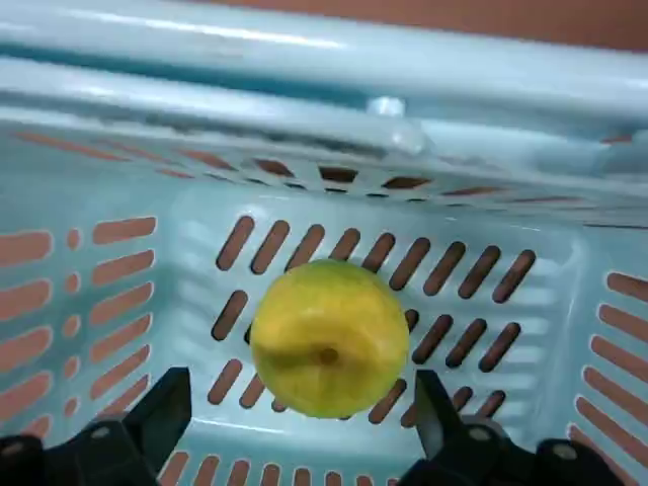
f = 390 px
Prompt: Point (79, 400) is how far from the camera?
Response: ~178mm.

Prompt: What's the depth of point (218, 171) in this frame?
Response: ~162mm.

Prompt: Please tell me the depth of point (108, 143) as seen from the camera.
Response: ~98mm.

Prompt: depth of point (390, 224)
Response: ~240mm.

Prompt: how much further is point (113, 179) than point (380, 73) from the cam
Response: ~108mm.

